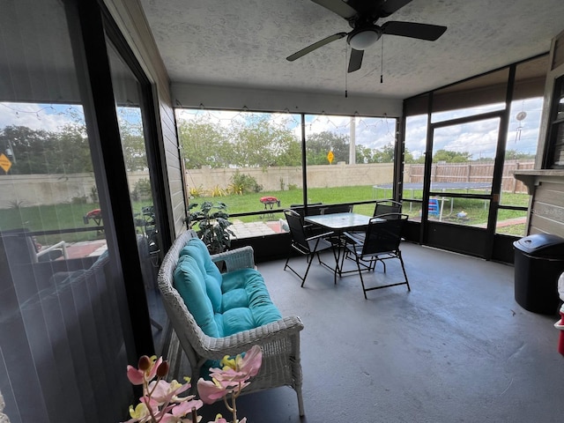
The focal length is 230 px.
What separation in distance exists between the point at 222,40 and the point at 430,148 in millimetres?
3560

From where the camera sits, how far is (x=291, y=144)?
12.5 ft

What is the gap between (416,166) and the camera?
4.15m

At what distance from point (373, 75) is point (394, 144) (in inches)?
64.5

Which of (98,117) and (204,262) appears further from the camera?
(204,262)

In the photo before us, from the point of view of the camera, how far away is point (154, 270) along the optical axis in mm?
1889

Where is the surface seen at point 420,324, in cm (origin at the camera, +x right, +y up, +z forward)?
(126, -103, 210)

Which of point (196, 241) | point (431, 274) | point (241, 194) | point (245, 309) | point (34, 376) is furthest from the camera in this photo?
point (241, 194)

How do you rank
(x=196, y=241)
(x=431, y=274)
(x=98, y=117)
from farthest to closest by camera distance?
(x=431, y=274)
(x=196, y=241)
(x=98, y=117)

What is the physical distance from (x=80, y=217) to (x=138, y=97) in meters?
1.43

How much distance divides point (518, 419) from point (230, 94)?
4096 millimetres

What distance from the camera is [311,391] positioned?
1.52 metres

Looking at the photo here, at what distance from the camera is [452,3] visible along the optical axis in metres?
1.81

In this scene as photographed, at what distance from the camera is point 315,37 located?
2230mm

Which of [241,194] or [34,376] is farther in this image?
[241,194]

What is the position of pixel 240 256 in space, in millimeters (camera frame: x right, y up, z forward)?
(-444, -472, 2453)

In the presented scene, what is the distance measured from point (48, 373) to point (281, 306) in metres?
2.00

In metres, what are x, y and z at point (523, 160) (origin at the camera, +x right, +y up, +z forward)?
(3.17, 0.67, 3.05)

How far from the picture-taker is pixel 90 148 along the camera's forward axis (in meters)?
1.04

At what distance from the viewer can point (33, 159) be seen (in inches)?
28.0

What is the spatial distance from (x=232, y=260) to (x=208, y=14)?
85.0 inches

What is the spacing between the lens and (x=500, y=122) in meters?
3.17

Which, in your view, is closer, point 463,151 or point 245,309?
point 245,309
